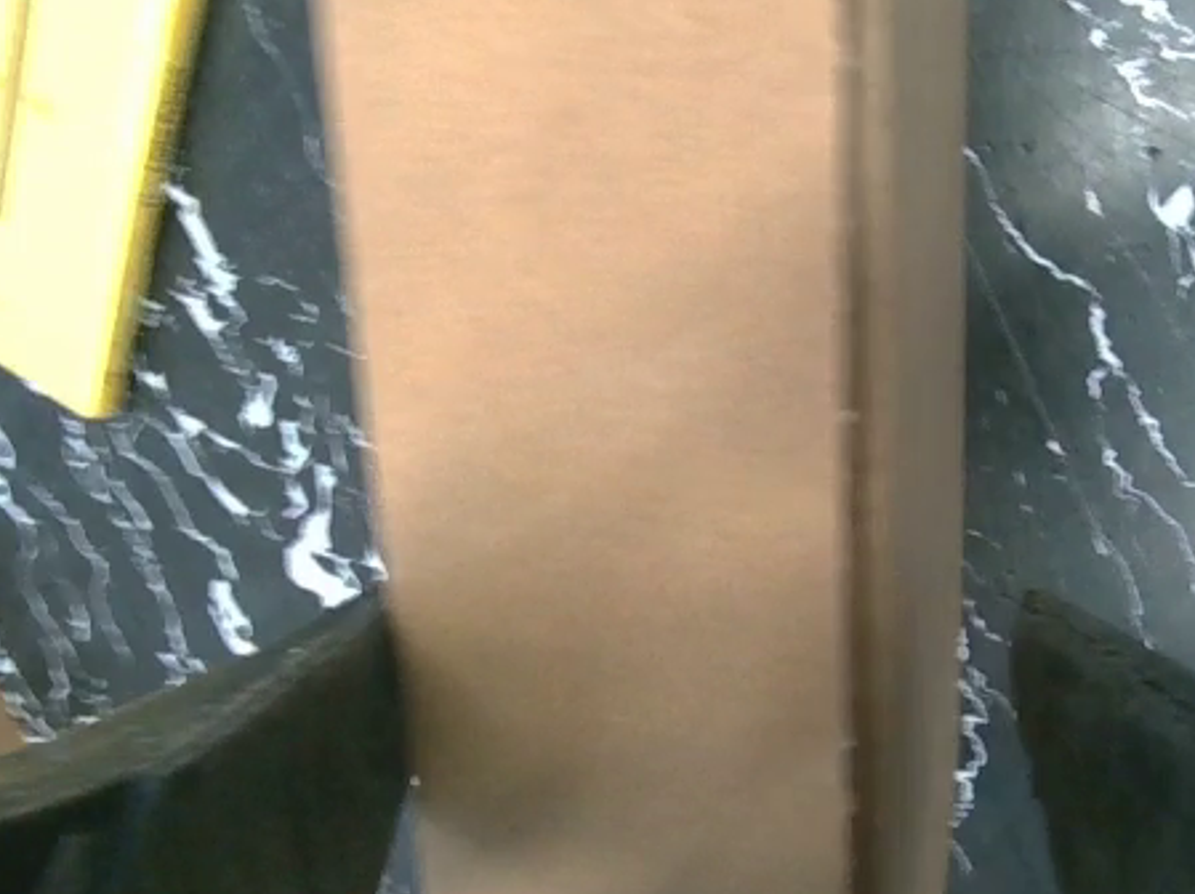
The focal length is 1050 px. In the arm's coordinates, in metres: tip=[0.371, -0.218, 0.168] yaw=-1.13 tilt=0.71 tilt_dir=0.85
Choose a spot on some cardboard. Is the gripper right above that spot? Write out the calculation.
Cardboard: at (648, 65)
Where the gripper would land: (718, 605)
Offset right in the image ≈ 0.002 m
Offset up in the image ≈ 0.070 m
Image right, in the arm's axes = (cos(yaw), sin(yaw)) = (cos(-1.13), sin(-1.13)) = (0.427, -0.904)
Image up, in the arm's axes = (-sin(yaw), cos(yaw)) = (0.904, 0.427)
Move = offset right × image right + offset up × image up = 0.002 × (0.427, -0.904) + 0.070 × (0.904, 0.427) = (0.064, 0.028) m
New position = tip + move = (0.371, -0.218) + (0.064, 0.028) = (0.435, -0.190) m
Length of the move = √(0.064² + 0.028²) = 0.070 m
Lined up (within 0.02 m)? 0.070 ≥ 0.02, so no
